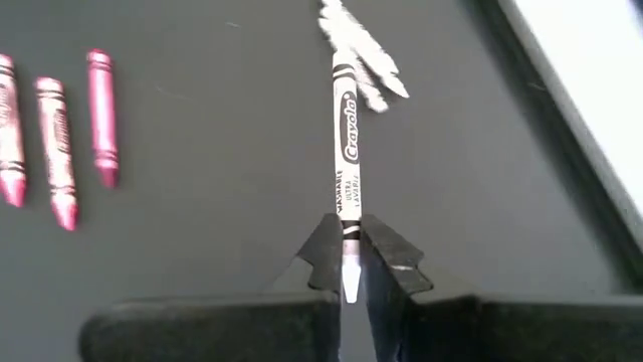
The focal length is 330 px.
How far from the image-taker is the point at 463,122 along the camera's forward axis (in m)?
0.28

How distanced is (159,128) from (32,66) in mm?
85

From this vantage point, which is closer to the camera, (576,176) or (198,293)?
(198,293)

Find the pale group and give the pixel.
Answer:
(359, 50)

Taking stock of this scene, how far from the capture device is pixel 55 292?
177mm

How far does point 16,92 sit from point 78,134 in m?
0.04

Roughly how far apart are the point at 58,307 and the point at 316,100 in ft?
0.68

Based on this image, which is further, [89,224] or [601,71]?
[601,71]

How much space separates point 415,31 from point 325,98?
0.390ft

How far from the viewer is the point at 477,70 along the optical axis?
30.4cm

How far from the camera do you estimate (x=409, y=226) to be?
0.796ft

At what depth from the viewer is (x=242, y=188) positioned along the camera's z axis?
0.718 feet

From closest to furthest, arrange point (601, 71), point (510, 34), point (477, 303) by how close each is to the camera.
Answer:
point (477, 303)
point (510, 34)
point (601, 71)

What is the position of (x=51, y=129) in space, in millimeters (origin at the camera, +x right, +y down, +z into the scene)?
(-162, -30, 194)

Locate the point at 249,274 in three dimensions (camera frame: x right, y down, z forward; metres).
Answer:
(-0.044, 0.060, 0.205)

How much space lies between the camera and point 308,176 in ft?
0.77

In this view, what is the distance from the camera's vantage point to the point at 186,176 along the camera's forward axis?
211 millimetres

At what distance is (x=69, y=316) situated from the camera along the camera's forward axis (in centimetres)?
17.6
